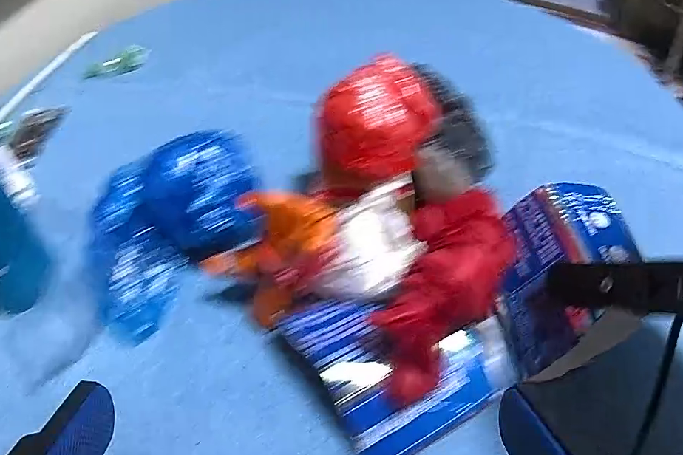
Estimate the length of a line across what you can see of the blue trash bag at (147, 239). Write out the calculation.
Actual size ≈ 12.5 cm
Endpoints: (96, 288), (243, 149)
Size in the image = √((243 - 96)² + (288 - 149)²) = 202 px
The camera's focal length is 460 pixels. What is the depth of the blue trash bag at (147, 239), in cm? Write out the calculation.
Depth = focal length × actual size / size in the image = 460 × 12.5 / 202 = 28.5 cm
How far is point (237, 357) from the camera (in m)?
0.237
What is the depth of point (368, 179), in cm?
22.6
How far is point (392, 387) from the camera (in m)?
0.187
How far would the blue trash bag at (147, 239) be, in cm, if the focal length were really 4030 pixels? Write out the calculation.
Depth = focal length × actual size / size in the image = 4030 × 12.5 / 202 = 249.4 cm
